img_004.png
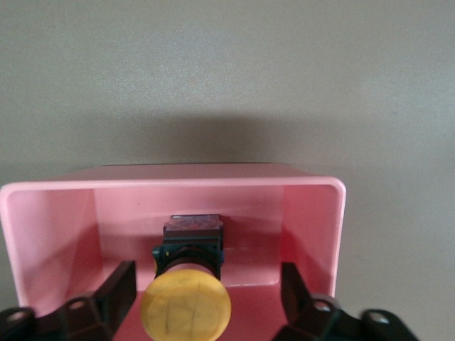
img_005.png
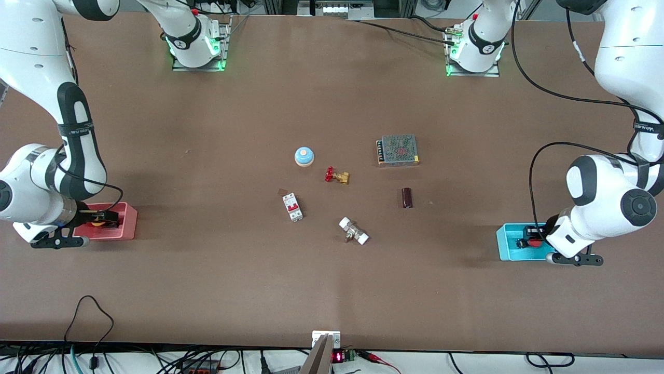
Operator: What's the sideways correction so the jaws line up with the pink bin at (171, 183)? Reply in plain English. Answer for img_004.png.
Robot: The lateral move that lines the hand up with the pink bin at (171, 183) is 0.014 m left.
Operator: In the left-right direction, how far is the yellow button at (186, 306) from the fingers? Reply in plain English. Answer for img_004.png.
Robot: I need to move sideways to line up with the yellow button at (186, 306), and the move is 0.007 m left.
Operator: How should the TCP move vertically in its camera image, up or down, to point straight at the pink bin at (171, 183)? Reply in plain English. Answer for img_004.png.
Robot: For the fingers to point right at the pink bin at (171, 183), the wrist-cam view says move up.
